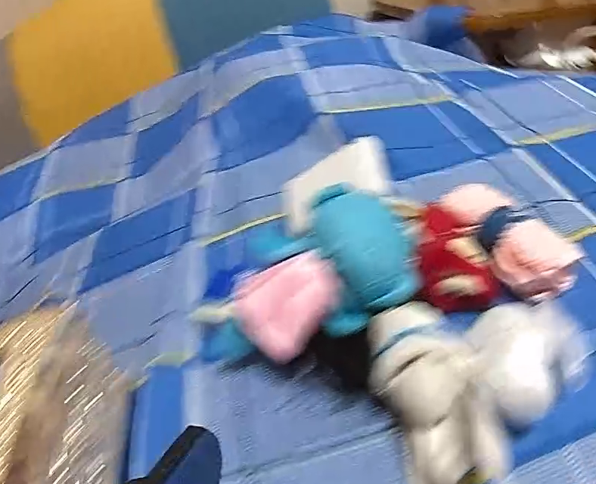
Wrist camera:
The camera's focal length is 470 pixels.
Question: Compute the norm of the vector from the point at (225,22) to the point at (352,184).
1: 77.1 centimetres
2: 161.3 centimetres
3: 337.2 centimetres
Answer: 1

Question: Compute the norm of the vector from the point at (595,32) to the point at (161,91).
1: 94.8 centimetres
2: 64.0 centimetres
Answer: 1

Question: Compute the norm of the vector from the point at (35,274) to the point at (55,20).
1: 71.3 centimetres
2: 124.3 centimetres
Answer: 1

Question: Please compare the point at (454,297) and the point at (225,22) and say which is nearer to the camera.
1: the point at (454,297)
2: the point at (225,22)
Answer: 1

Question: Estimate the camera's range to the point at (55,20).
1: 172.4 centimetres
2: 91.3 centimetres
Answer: 2

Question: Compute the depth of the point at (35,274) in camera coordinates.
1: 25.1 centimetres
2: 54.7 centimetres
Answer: 2

